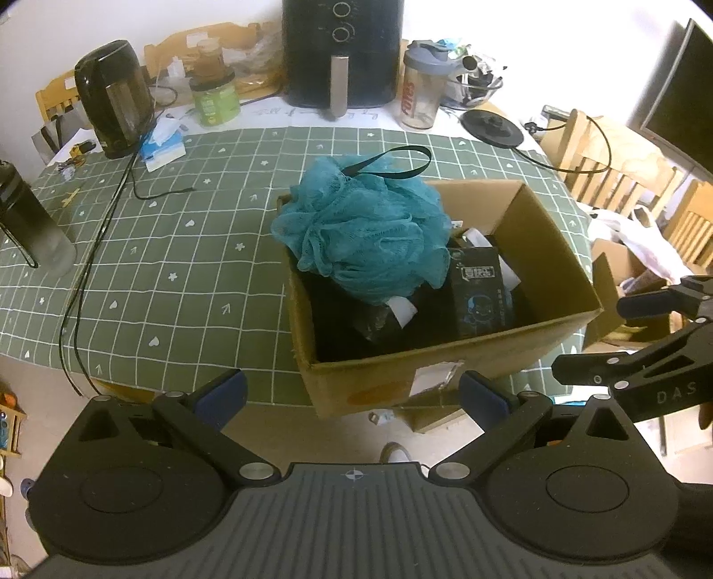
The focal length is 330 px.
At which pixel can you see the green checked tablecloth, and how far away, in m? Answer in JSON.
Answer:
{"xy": [178, 249], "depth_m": 0.424}

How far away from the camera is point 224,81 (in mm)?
500

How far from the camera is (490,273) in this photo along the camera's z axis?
0.800 ft

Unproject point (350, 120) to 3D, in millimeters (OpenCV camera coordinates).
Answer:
(-7, -349, 596)

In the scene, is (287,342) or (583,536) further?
(287,342)

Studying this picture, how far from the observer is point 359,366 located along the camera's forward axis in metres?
0.198

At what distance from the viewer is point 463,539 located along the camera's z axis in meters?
0.040

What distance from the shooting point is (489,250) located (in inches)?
9.79

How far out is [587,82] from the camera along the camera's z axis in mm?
711

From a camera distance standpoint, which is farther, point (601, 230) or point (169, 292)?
point (601, 230)

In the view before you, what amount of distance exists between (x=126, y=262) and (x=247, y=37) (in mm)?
721

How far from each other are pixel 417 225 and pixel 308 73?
20.20 inches

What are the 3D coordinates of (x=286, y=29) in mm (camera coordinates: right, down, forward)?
(-128, -507, 470)

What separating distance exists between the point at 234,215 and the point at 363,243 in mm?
330

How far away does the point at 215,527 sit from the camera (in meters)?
0.041

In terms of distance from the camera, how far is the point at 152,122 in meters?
0.555

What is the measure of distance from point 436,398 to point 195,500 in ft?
1.078

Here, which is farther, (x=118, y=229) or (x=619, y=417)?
(x=118, y=229)
